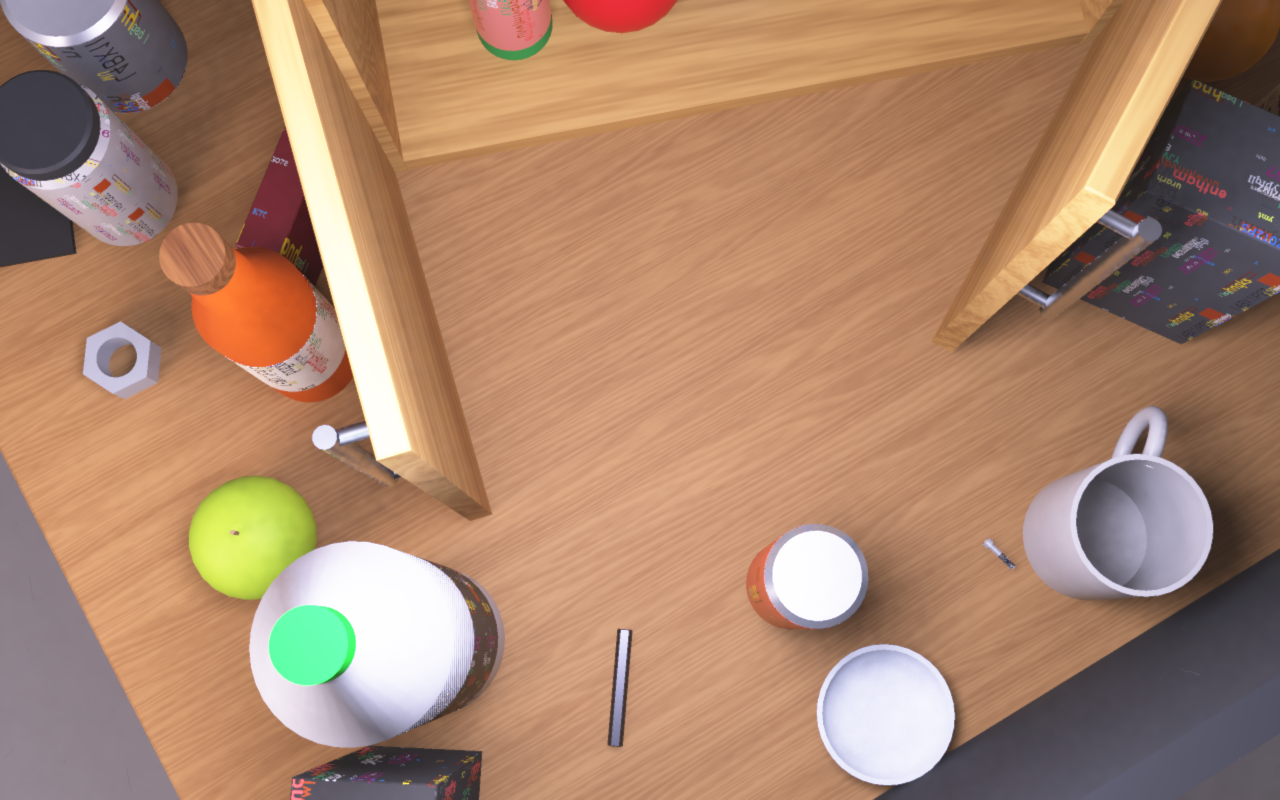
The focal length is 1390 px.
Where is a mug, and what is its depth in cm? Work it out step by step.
Position in the image: (1121, 522)
Edges: (1051, 586), (1189, 476)
Size in pixels = √((1189 − 1051)² + (586 − 476)²) = 176 px
Physical size ≈ 10.5 cm
Distance from the camera = focal length × physical size / size in pixels = 1390 × 10.5 / 176 = 82.9 cm
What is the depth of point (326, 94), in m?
0.619
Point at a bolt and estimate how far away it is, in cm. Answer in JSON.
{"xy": [998, 553], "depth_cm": 83.5}
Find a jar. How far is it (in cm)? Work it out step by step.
Position in the image: (83, 159)
Edges: (48, 203), (114, 113)
Size in pixels = √((114 − 48)² + (203 − 113)²) = 112 px
Physical size ≈ 6.2 cm
Distance from the camera = focal length × physical size / size in pixels = 1390 × 6.2 / 112 = 76.9 cm
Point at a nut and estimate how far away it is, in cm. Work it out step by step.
Position in the image: (104, 351)
Edges: (87, 338), (156, 383)
Size in pixels = √((156 − 87)² + (383 − 338)²) = 82 px
Physical size ≈ 4.9 cm
Distance from the camera = focal length × physical size / size in pixels = 1390 × 4.9 / 82 = 83.1 cm
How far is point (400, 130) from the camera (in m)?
0.869
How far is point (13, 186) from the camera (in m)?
0.874
